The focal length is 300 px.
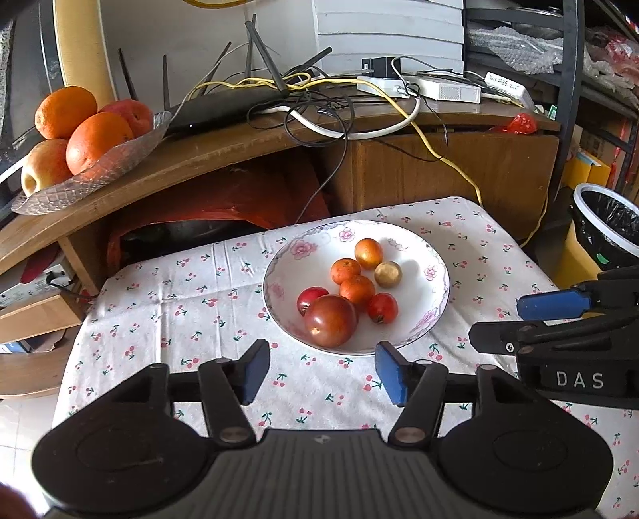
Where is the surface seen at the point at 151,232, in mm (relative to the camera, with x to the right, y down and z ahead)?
(-249, -64, 386)

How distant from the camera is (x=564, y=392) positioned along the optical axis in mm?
78

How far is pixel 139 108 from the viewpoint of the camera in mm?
295

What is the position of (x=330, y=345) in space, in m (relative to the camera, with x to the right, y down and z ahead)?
(0.008, 0.055, 0.231)

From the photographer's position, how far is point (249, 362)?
4.13 inches

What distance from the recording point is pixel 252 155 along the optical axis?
1.003ft

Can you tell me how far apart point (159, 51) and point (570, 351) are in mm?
770

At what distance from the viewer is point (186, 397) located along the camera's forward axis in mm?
86

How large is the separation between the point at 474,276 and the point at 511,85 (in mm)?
465

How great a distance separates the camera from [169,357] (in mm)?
267

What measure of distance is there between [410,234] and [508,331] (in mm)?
202

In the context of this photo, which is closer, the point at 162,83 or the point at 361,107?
the point at 361,107

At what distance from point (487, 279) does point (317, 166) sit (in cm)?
37.8

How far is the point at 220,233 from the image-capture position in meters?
0.429

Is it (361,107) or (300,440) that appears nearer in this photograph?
(300,440)

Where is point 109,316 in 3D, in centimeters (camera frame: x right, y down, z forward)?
(-26.9, 5.1, 30.7)

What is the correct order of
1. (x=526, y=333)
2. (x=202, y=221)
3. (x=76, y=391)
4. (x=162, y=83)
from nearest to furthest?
1. (x=526, y=333)
2. (x=76, y=391)
3. (x=202, y=221)
4. (x=162, y=83)

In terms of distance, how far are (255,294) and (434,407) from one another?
275mm

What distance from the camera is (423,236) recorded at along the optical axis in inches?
14.51

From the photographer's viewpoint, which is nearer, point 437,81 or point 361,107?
point 361,107

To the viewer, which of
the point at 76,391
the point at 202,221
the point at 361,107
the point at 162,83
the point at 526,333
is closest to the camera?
the point at 526,333

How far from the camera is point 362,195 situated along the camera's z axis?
400mm

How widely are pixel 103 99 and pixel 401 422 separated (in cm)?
56.9
